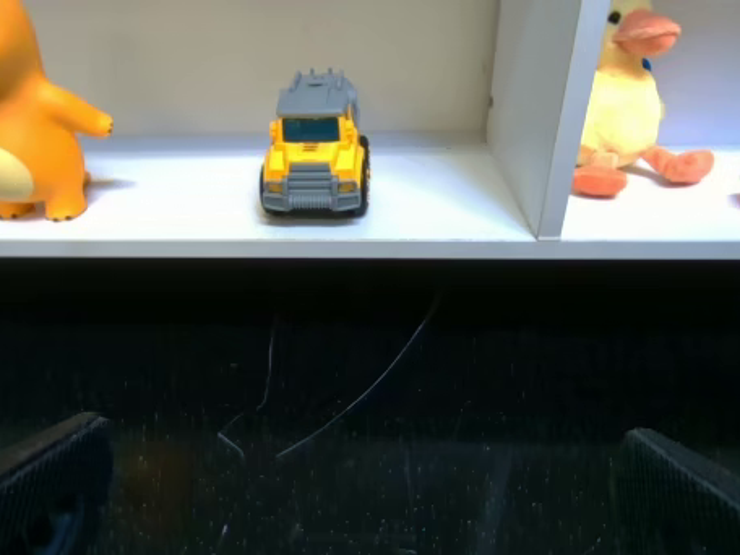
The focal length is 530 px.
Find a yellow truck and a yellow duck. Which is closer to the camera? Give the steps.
Yellow truck: pixel (317, 159), depth ~ 29.0 cm
Yellow duck: pixel (627, 107), depth ~ 33.0 cm
Compare the depths: 29.0 < 33.0
Closer: yellow truck
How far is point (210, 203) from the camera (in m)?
0.346
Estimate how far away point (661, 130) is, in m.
0.404
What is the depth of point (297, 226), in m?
0.314
